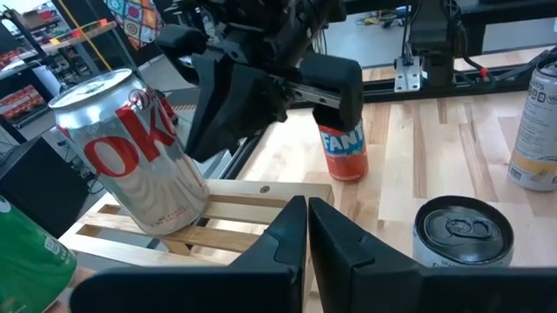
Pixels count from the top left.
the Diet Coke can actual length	13 cm
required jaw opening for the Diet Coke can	6 cm
